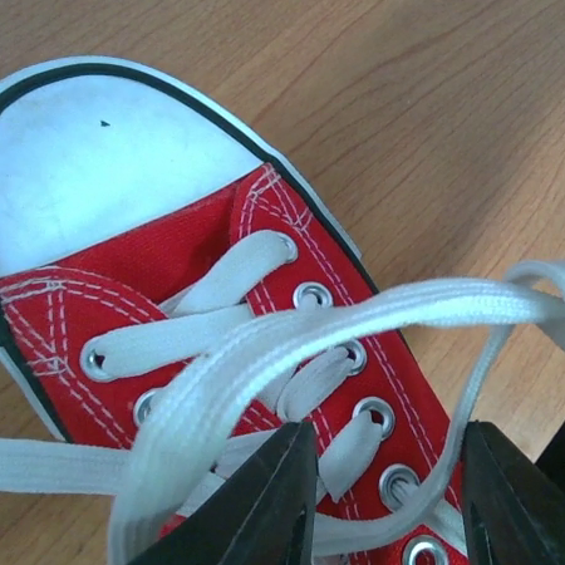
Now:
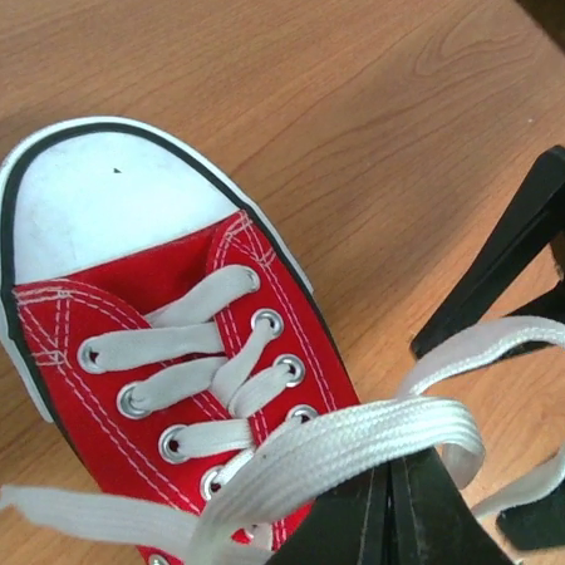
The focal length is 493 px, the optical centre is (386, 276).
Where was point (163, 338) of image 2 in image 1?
[184, 330]
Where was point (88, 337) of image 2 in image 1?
[90, 336]
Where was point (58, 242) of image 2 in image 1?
[40, 220]
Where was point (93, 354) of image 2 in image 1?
[99, 358]
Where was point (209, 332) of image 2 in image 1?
[241, 316]
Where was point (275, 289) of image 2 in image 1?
[316, 257]
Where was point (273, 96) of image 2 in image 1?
[290, 29]
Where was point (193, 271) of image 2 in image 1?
[215, 243]
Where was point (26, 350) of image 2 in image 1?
[21, 359]
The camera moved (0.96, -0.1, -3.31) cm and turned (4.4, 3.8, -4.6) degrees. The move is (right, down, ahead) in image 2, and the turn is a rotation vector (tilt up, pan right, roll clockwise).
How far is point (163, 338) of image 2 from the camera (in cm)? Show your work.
In image 1: (184, 330)
Lens distortion: small
Without the rotation = (184, 330) rotated by (-4.4, -3.8, 4.6) degrees = (137, 352)
Parallax in x = 137 - 163 = -26 px
Pixels from centre = 137 - 386 = -249 px
Depth = (focal length × move right - pixels from centre × move ahead) / parallax = (493 × 0.96 - (-249) × (-3.31)) / (-26) = (473.28 - 824.19) / (-26) = -350.91 / (-26) = 13.5 cm
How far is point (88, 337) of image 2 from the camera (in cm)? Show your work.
In image 1: (90, 336)
Lens distortion: small
Without the rotation = (90, 336) rotated by (-4.4, -3.8, 4.6) degrees = (34, 352)
Parallax in x = 34 - 88 = -54 px
Pixels from centre = 34 - 386 = -352 px
Depth = (focal length × move right - pixels from centre × move ahead) / parallax = (493 × 0.96 - (-352) × (-3.31)) / (-54) = (473.28 - 1165.12) / (-54) = -691.84 / (-54) = 12.8 cm
